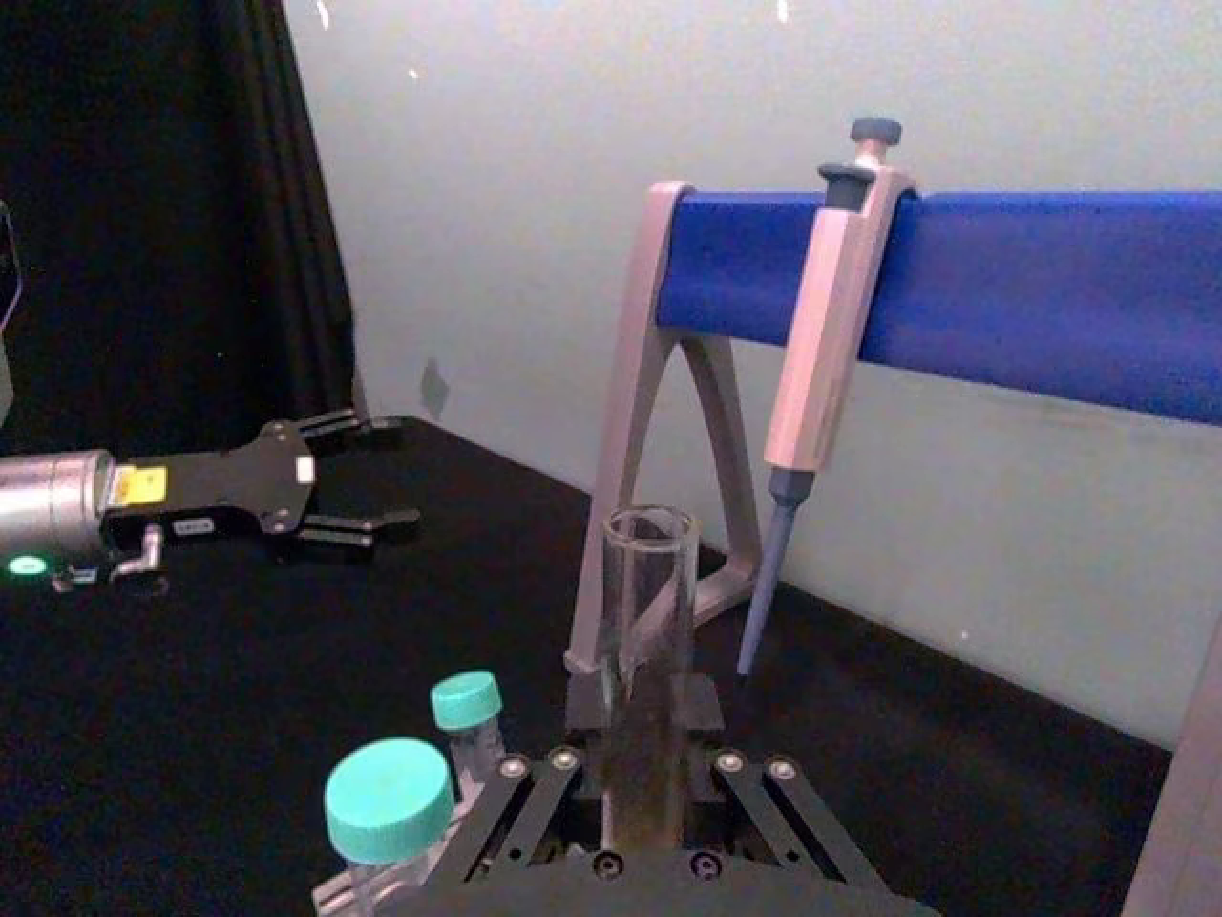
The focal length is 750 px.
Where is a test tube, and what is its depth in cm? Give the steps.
Position in the image: (388, 797)
Opposite edges: (332, 840), (453, 806)
Apparent size = √((453 − 332)² + (840 − 806)²) = 126 px
Real size ≈ 3.2 cm
Distance from the camera = focal length × real size ÷ apparent size = 750 × 3.2 ÷ 126 = 19.0 cm
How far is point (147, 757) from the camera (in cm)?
38.5
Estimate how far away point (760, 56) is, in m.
0.442
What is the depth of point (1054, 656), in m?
0.405
